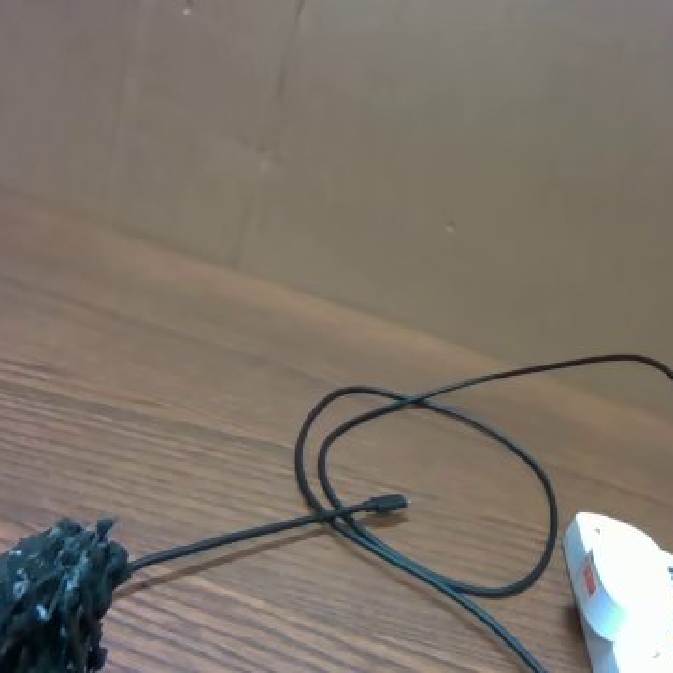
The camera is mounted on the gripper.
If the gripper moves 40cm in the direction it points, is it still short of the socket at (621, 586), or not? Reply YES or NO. NO
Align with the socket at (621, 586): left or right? Right
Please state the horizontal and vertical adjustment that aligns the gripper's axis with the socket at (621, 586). 11.1cm right, 17.9cm down
